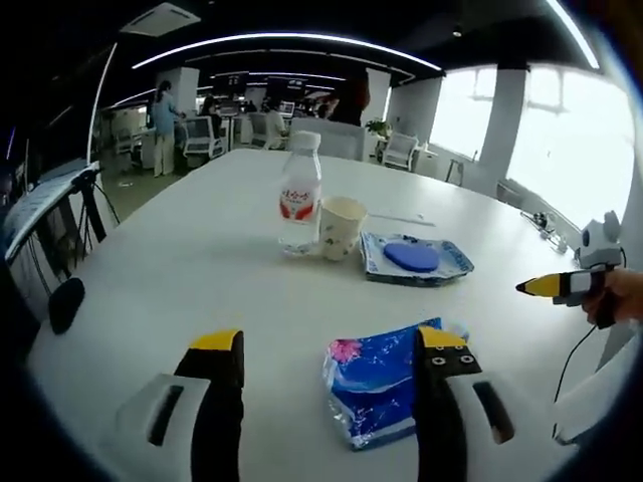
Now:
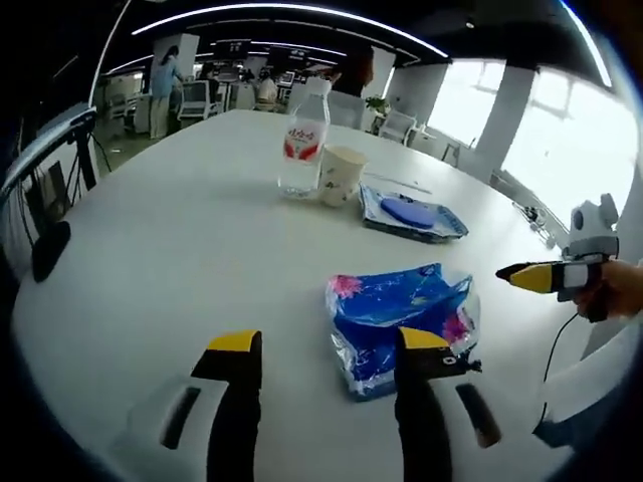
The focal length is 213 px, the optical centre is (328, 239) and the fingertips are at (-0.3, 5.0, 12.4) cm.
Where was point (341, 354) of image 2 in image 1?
[338, 418]
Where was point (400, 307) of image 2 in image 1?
[397, 370]
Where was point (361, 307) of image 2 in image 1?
[359, 373]
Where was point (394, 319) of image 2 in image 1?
[388, 384]
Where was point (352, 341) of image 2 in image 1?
[349, 405]
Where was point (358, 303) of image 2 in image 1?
[356, 368]
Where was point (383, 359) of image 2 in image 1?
[379, 416]
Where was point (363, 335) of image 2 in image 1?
[359, 398]
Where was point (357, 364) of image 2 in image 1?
[355, 422]
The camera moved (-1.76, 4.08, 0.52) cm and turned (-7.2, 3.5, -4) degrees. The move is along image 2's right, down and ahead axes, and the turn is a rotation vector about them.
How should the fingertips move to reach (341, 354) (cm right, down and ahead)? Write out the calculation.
Same point in image 1: (338, 418)
Lens distortion: too large to triangulate
Depth: about 13.1 cm
Right of the camera: about 0.9 cm
Down from the camera: about 8.0 cm
Offset = (right, down, depth) - fingertips = (0.9, 8.0, 13.1) - (-0.3, 5.0, 12.4) = (1.2, 3.0, 0.7) cm
Would the fingertips close on that exact spot? no
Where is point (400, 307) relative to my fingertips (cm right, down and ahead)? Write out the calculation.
Same point in image 1: (397, 370)
Lens distortion: too large to triangulate
Depth: about 15.7 cm
Right of the camera: about 5.8 cm
Down from the camera: about 5.5 cm
Offset = (right, down, depth) - fingertips = (5.8, 5.5, 15.7) - (-0.3, 5.0, 12.4) = (6.1, 0.5, 3.3) cm
Would the fingertips close on that exact spot? no
